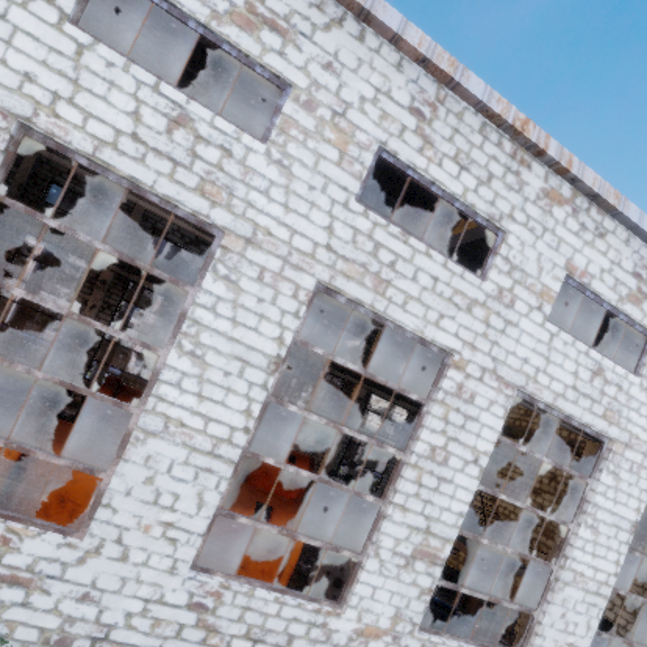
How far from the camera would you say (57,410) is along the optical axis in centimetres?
2022

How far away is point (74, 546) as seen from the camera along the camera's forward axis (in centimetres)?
728

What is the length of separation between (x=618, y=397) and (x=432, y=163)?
20.8ft

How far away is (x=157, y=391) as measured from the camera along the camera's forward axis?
7705 mm

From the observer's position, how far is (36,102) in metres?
7.50

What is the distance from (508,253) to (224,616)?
8.19m

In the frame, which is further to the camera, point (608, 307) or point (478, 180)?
point (608, 307)

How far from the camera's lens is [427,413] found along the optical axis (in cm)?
904

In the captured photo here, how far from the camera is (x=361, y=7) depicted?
8.57 m

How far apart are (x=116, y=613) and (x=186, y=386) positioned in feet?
11.9

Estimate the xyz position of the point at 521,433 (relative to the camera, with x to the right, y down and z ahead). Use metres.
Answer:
(8.56, 4.80, 20.45)

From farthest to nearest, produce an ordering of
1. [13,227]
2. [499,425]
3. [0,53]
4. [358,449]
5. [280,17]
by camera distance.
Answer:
[358,449], [13,227], [499,425], [280,17], [0,53]

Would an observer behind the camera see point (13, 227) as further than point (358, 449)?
No

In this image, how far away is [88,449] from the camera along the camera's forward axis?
1037cm

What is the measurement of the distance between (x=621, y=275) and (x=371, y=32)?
6.75m

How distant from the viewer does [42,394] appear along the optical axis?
876 inches

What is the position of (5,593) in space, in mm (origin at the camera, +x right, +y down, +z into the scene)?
(-4484, 3854, 7013)

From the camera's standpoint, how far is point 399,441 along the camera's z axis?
28493mm

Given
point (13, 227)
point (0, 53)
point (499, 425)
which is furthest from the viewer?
point (13, 227)

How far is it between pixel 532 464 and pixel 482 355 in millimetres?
12342

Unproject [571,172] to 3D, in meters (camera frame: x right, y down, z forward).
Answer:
(4.75, -2.80, 9.64)

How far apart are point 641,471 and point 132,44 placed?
50.0 feet

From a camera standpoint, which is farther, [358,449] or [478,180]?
[358,449]
